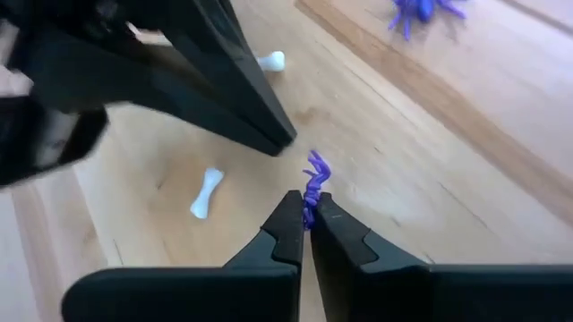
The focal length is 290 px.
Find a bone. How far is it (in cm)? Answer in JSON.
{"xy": [213, 174], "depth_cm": 14.1}
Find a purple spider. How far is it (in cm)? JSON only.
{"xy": [319, 177], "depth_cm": 11.5}
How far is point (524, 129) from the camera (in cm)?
9.0
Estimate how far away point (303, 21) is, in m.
0.137
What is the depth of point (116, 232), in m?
0.171
